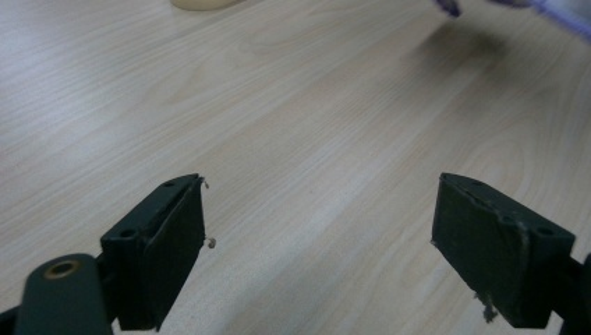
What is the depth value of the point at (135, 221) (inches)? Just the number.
2.6
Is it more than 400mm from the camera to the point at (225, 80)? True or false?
False
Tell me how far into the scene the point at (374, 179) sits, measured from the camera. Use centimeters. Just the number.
16.8
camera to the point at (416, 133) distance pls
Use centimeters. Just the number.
19.2
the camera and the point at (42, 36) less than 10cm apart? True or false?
False
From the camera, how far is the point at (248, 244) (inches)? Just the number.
5.6
